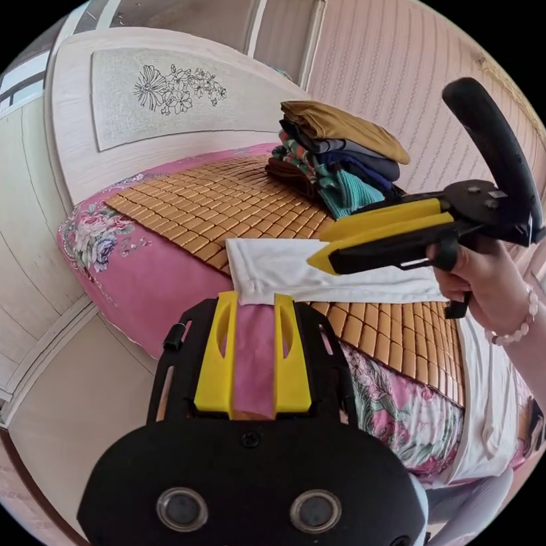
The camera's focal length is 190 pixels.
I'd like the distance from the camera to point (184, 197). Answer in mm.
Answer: 403 mm from the camera.
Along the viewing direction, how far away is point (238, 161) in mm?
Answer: Around 718 mm.
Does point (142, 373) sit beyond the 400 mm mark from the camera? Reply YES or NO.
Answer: YES
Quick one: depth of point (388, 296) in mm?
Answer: Point (388, 296) sits about 298 mm away.
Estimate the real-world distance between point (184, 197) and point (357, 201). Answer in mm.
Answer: It's about 440 mm.
